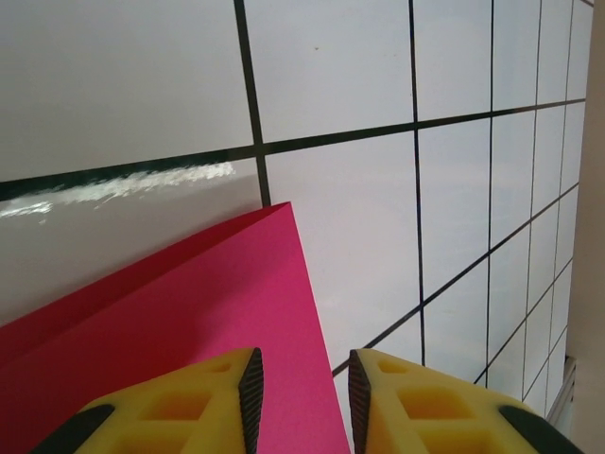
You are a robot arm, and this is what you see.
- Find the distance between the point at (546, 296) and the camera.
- about 0.418m
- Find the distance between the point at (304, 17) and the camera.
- about 0.130m
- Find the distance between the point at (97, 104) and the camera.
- about 0.089m
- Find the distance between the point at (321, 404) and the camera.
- about 0.152m
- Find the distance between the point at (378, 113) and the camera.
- about 0.166m
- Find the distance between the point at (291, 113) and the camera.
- about 0.131m
